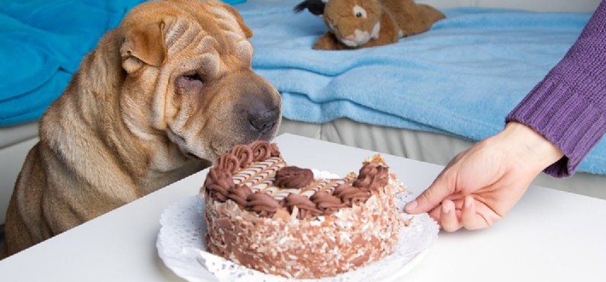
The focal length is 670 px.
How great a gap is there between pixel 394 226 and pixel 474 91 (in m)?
0.89

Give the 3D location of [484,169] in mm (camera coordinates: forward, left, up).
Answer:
(797, -215, -34)

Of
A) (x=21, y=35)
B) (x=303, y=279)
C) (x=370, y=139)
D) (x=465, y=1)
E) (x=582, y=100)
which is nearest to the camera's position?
(x=303, y=279)

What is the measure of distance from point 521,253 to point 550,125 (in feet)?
0.51

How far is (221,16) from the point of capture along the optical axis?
4.17 feet

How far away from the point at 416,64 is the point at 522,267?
1054 mm

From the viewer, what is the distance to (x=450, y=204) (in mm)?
770

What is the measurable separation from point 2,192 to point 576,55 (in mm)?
1675

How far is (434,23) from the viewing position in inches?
88.9

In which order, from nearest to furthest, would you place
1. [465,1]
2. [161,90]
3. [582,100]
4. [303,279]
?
[303,279]
[582,100]
[161,90]
[465,1]

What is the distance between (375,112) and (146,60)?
0.71m

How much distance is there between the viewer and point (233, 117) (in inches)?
44.0

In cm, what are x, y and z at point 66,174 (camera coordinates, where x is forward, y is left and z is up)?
(123, 43, -6)

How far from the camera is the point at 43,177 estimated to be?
4.22 ft

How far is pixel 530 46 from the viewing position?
72.1 inches

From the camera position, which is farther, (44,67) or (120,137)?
(44,67)

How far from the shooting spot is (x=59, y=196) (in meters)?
1.23

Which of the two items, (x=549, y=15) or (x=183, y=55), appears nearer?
(x=183, y=55)

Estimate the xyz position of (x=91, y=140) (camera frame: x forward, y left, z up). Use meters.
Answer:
(1.22, 0.38, 0.00)

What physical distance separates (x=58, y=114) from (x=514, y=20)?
153 cm

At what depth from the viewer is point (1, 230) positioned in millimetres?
2036

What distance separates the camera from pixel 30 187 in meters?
1.32

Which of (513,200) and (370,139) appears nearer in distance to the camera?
(513,200)
